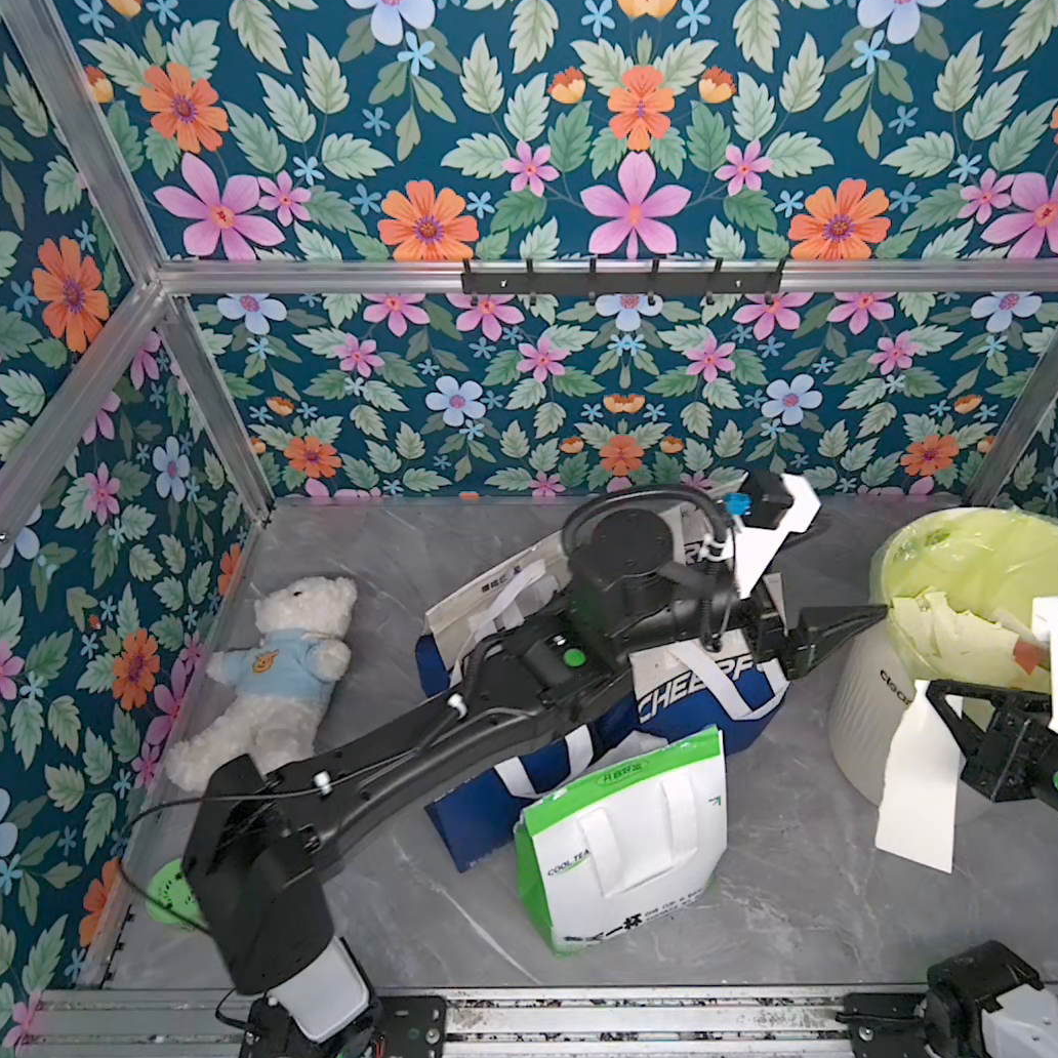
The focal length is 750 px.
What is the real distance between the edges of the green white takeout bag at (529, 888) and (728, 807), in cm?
20.6
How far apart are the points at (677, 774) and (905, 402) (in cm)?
72.8
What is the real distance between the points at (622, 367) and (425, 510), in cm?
40.0
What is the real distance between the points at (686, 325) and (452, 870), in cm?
75.7
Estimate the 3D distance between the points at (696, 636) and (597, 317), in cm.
59.5
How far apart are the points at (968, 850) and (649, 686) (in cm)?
43.2
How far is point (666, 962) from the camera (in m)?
0.80
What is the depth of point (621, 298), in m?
1.00
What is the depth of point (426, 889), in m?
0.85
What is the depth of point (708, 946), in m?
0.81
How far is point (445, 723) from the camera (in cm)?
48.2
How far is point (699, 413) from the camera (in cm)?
114.0
